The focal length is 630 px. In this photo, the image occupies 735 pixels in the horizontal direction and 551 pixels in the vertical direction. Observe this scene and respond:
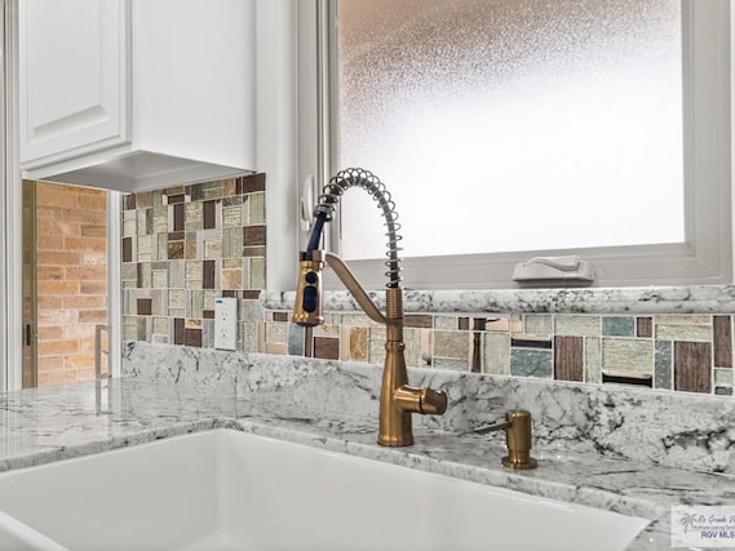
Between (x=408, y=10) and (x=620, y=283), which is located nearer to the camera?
(x=620, y=283)

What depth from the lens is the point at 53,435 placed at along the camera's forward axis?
40.8 inches

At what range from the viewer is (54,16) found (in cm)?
137

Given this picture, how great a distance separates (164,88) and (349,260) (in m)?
0.52

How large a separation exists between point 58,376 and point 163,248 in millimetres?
1023

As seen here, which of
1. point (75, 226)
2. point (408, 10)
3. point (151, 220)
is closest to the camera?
point (408, 10)

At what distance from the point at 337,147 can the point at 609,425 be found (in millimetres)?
830

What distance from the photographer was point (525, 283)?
1058 mm

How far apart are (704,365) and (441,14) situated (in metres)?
0.82

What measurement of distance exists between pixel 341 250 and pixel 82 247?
1.35 meters

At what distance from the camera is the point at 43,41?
1.40 metres

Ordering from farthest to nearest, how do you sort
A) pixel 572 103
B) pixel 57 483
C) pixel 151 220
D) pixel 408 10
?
pixel 151 220 → pixel 408 10 → pixel 572 103 → pixel 57 483

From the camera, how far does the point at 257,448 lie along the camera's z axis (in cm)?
110

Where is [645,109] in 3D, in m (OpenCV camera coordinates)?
(0.45, -0.27, 1.03)

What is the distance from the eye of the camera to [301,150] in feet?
4.71

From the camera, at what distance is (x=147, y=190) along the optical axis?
162cm

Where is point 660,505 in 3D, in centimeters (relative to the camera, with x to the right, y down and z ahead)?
(33, 26, 71)

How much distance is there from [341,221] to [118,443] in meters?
0.66

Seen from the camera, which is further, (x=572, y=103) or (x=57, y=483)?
(x=572, y=103)

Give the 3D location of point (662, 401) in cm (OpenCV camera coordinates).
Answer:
(40, 17, 87)

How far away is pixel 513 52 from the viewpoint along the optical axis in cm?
117

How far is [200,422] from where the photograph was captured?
1.15m

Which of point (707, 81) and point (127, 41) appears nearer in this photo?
point (707, 81)
